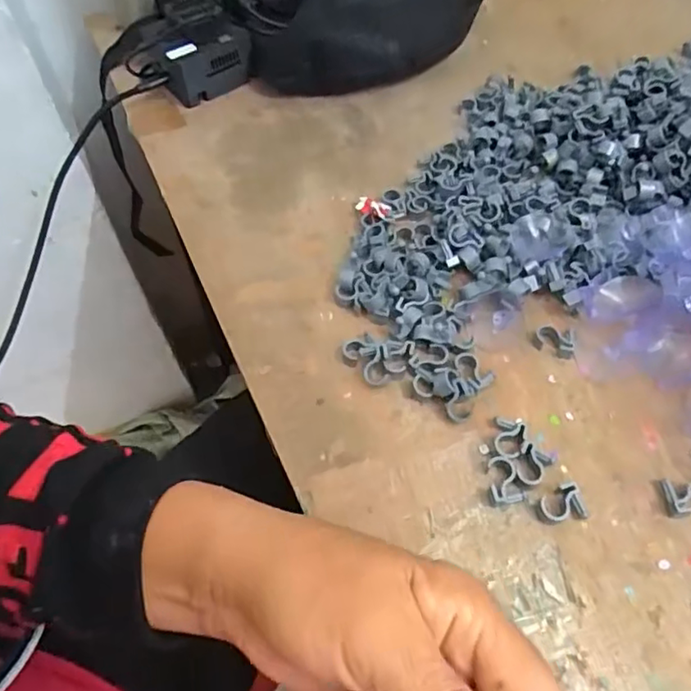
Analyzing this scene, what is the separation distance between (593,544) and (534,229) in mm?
207

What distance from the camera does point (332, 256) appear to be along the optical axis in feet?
1.386

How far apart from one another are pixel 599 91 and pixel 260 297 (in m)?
0.310

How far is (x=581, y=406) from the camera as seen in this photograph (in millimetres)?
361

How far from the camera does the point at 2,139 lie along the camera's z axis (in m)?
0.596

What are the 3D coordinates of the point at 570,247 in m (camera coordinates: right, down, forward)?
(0.152, -0.067, 0.402)

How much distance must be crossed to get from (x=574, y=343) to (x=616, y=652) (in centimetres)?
17.4

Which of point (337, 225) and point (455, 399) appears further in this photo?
point (337, 225)

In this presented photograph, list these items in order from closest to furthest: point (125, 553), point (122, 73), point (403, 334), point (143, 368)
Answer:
point (125, 553) < point (403, 334) < point (122, 73) < point (143, 368)

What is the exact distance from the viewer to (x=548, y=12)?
0.606m

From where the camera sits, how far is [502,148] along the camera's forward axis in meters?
0.474

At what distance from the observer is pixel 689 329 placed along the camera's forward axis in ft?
1.237

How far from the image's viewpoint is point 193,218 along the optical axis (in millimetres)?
454

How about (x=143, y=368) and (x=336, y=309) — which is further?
(x=143, y=368)

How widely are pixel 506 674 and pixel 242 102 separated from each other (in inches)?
19.19

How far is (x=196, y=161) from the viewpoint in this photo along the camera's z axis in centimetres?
49.0

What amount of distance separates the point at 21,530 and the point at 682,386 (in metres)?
0.360

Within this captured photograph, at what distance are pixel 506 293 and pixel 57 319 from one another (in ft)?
2.029

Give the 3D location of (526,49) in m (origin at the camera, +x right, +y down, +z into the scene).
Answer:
(0.177, -0.289, 0.571)

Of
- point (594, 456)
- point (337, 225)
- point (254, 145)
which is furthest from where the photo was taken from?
point (254, 145)

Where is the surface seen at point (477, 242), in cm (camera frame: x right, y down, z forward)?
(9.0, -7.1, 40.6)

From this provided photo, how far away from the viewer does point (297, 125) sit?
1.644ft

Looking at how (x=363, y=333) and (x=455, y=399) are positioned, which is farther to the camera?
(x=363, y=333)
